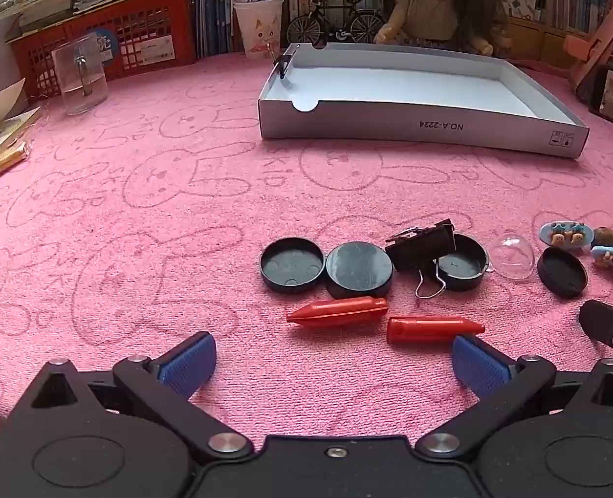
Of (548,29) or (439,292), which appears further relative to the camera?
(548,29)

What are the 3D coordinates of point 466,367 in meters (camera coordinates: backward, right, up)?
(-0.124, 0.060, -0.045)

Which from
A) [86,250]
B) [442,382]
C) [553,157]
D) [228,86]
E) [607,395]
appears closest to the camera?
[607,395]

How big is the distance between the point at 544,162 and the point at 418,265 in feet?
0.65

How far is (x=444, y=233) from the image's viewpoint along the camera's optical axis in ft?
0.55

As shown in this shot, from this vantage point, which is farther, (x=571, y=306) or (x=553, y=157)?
(x=553, y=157)

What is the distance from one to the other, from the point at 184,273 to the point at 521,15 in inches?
27.68

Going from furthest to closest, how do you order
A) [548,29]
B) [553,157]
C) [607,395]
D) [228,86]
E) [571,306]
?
[548,29] → [228,86] → [553,157] → [571,306] → [607,395]

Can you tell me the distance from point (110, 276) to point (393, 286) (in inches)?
6.34

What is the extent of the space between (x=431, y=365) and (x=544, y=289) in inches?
3.37

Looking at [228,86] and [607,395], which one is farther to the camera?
[228,86]

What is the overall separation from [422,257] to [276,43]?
0.48 meters

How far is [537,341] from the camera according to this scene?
5.92 inches

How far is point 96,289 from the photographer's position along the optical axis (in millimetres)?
187

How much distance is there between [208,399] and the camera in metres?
0.14

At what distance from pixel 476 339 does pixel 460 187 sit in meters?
0.14

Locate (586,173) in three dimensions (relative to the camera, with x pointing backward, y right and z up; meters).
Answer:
(-0.260, 0.259, 0.071)

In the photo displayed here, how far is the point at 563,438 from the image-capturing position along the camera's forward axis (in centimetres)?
4.6

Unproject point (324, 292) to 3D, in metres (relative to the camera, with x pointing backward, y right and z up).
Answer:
(-0.181, 0.009, -0.021)

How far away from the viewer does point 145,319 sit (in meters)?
0.17

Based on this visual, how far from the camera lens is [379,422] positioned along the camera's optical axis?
0.434 ft

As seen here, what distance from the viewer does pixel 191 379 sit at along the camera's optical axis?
0.402 feet

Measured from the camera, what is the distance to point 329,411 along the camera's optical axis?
138 mm
